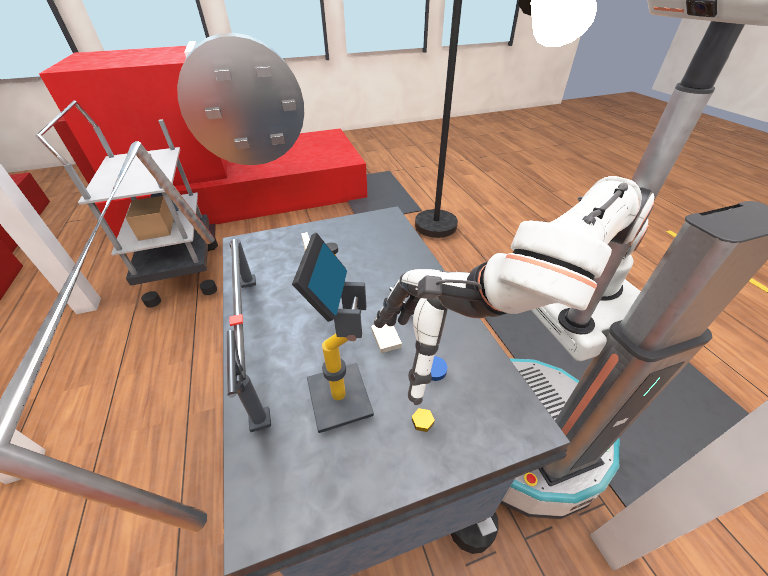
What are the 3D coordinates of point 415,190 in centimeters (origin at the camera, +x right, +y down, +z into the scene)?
(31.6, -97.7, 360.4)

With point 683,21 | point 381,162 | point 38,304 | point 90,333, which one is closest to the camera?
point 90,333

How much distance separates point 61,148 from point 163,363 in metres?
3.69

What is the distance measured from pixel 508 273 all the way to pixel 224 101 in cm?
236.1

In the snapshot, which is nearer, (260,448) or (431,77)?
(260,448)

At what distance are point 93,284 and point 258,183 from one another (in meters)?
1.42

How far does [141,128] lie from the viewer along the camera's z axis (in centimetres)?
264.5

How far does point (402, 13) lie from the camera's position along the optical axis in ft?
13.86

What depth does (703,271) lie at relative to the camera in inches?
27.17

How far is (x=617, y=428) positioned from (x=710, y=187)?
3.79m

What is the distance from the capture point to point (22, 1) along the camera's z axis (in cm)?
323.7

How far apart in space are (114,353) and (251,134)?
1570 mm

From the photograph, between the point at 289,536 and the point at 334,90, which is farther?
the point at 334,90

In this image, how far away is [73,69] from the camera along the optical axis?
7.763ft

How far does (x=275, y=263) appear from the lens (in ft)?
4.49

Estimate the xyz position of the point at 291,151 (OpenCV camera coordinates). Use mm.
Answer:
(-897, -1324, 3488)

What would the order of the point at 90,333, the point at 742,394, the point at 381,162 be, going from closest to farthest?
the point at 742,394
the point at 90,333
the point at 381,162

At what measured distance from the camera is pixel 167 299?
2466mm

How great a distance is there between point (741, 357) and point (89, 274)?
4.31 metres

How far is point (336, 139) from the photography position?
3712 mm

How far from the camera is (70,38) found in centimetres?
346.9

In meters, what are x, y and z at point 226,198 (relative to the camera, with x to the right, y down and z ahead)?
(-1.340, -0.761, 3.058)

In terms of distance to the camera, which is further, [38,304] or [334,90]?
[334,90]
